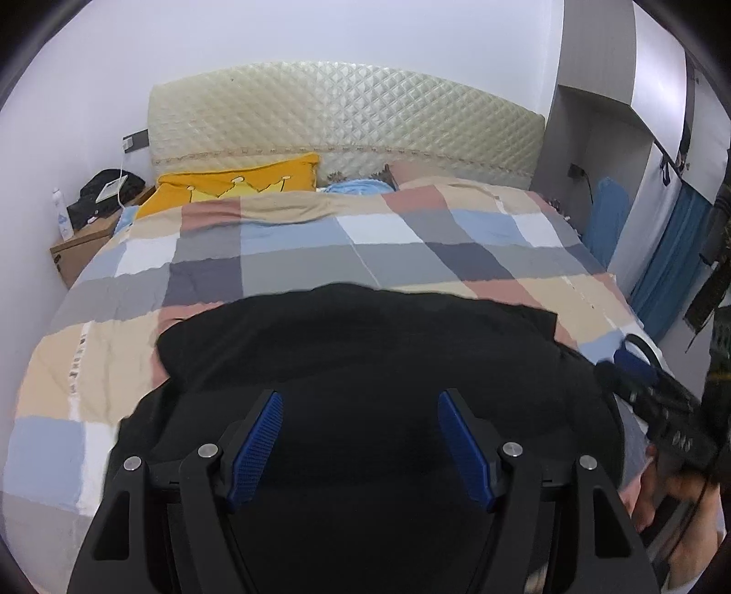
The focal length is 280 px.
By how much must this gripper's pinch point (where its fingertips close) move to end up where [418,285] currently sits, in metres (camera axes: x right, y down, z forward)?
(0.115, -0.103, 0.432)

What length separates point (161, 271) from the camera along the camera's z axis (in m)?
0.515

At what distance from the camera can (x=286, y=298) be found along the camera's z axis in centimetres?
21.9

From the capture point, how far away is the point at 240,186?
29.04 inches

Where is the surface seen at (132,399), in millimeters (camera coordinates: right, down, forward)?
(-335, 117, 295)

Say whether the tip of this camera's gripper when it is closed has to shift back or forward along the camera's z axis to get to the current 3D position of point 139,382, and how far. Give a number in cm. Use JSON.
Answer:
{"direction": "forward", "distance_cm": 18.4}

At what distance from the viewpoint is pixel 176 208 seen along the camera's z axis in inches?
25.28

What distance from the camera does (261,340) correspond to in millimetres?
193

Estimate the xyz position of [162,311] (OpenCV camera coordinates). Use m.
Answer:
(-0.375, -0.014, 0.432)

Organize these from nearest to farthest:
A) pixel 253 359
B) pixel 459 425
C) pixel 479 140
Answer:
pixel 459 425 → pixel 253 359 → pixel 479 140

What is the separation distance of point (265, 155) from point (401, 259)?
2.317ft

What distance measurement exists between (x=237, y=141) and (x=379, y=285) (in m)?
0.827

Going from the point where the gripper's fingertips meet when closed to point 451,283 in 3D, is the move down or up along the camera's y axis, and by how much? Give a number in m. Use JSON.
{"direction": "up", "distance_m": 0.112}

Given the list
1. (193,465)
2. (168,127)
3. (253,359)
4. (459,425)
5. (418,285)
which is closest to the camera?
(193,465)

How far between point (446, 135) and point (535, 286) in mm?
741

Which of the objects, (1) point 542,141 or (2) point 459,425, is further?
(1) point 542,141

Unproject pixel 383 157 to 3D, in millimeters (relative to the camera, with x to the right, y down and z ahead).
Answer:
(86, -638, 979)

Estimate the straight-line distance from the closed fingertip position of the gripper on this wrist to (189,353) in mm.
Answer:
166

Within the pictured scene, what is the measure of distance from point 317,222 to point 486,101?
931 mm

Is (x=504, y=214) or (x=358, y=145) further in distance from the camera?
(x=358, y=145)

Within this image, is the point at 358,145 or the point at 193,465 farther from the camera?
the point at 358,145

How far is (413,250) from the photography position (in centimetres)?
66.0

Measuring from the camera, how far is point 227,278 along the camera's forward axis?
525 millimetres

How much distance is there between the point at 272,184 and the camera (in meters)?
0.741

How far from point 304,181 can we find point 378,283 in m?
0.493

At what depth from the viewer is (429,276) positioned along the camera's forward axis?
0.590 meters

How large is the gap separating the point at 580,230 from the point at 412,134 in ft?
3.693
